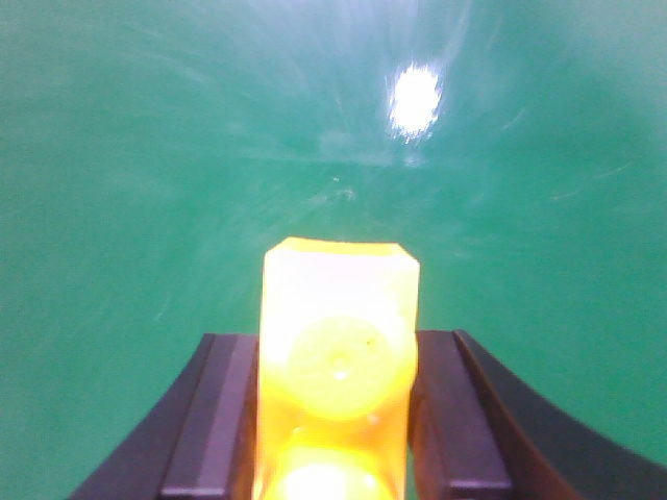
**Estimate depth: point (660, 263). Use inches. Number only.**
9.0

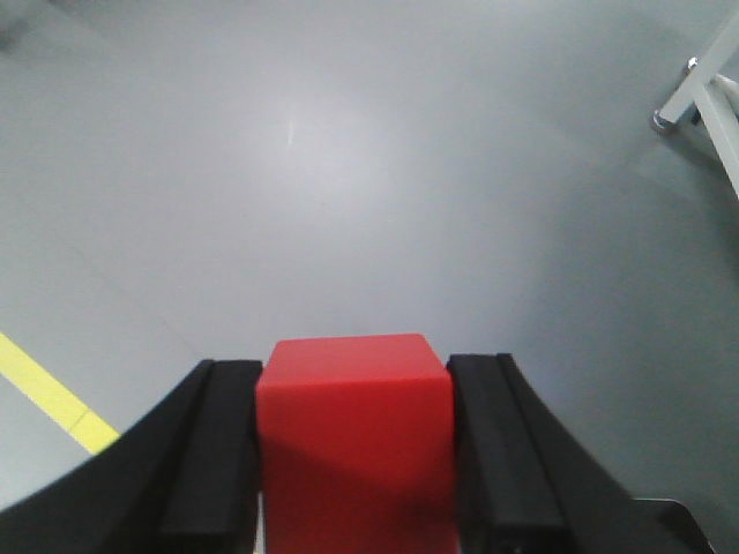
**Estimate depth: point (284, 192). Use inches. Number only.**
51.1

